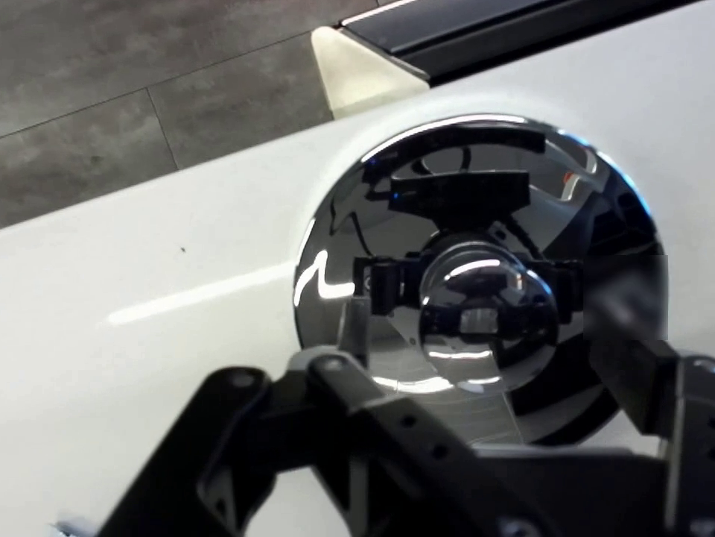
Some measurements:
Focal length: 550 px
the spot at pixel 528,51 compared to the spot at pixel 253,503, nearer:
the spot at pixel 253,503
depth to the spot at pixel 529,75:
0.187 metres
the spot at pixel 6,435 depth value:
0.237 metres
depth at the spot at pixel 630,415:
0.138 metres
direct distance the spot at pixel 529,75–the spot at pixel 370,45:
0.075 metres
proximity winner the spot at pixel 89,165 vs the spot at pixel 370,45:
the spot at pixel 370,45
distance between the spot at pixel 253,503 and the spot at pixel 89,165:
1.097 metres
